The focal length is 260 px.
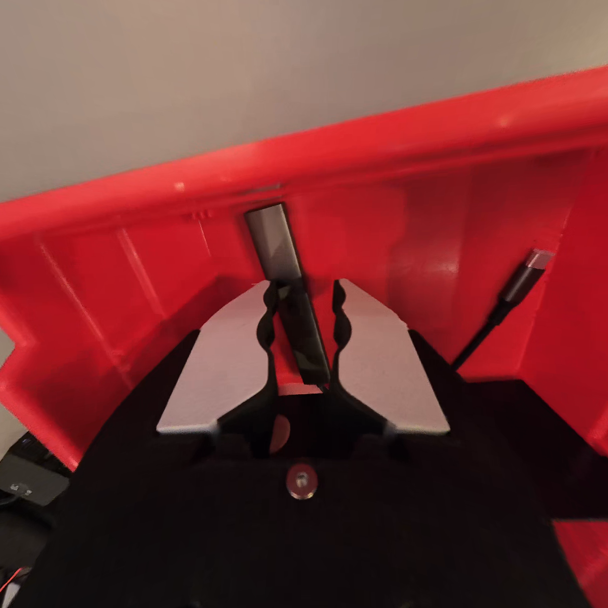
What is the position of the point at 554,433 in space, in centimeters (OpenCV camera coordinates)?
(14.0, 7.3, 14.3)

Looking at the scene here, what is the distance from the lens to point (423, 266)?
143mm

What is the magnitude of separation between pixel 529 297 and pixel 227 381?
6.78 inches

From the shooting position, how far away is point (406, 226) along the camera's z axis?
0.132m

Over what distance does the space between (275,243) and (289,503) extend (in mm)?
113

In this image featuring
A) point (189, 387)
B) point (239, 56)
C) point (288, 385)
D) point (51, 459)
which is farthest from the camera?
point (51, 459)

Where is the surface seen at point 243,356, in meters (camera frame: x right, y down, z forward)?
(-0.019, 0.017, 0.082)

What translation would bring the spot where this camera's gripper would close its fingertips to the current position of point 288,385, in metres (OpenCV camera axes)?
(-0.013, 0.072, 0.051)

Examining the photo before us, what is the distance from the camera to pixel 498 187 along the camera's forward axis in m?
0.121

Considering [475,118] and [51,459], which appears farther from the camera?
[51,459]

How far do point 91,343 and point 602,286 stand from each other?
0.719ft

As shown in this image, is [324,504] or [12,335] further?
[12,335]

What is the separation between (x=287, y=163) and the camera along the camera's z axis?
50mm

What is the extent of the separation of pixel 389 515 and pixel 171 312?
0.395 feet

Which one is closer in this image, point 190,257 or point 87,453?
point 87,453

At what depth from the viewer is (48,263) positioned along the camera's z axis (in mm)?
80

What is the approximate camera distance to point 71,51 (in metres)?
0.110

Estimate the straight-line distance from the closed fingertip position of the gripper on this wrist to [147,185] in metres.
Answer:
0.096

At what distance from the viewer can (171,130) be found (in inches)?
4.79

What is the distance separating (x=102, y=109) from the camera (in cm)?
11.9

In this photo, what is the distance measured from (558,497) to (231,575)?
16.1 cm

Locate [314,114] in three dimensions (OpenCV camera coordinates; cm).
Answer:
(0.5, -8.5, 11.5)

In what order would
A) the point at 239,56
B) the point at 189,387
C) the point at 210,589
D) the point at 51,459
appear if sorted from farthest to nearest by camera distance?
the point at 51,459
the point at 239,56
the point at 189,387
the point at 210,589

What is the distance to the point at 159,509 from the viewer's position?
0.148ft

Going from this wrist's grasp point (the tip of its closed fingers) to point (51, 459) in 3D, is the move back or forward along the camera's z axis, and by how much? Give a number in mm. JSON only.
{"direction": "forward", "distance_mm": 125}

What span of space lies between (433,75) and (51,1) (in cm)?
15.8

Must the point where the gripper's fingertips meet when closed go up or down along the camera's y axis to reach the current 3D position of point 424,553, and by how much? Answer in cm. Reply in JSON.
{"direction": "down", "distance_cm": 5.0}
